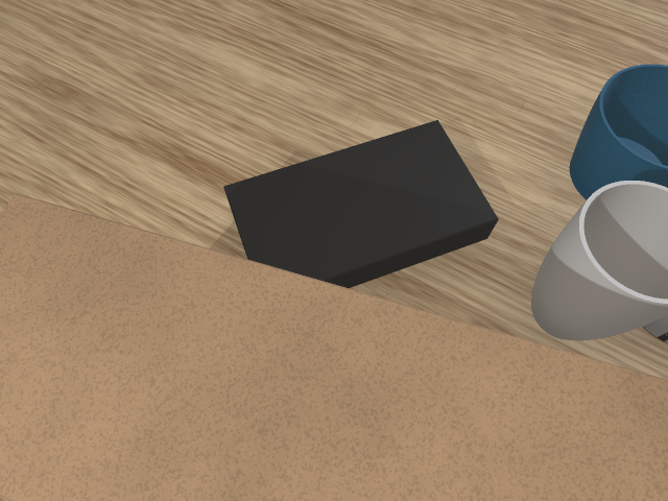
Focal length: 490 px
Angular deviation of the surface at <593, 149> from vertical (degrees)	7 degrees
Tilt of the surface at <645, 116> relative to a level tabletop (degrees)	81 degrees
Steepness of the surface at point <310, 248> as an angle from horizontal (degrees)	0 degrees
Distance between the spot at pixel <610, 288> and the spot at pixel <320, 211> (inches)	6.5 in
